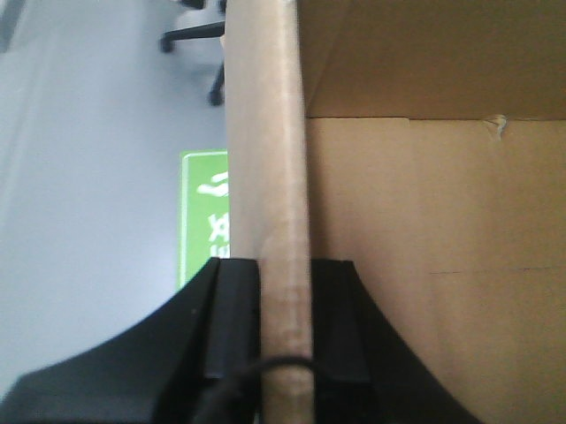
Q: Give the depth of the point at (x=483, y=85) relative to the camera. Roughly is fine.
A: 30 cm.
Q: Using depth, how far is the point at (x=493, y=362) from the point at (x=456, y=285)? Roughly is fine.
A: 5 cm.
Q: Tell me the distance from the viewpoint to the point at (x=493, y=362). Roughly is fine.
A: 30 cm.
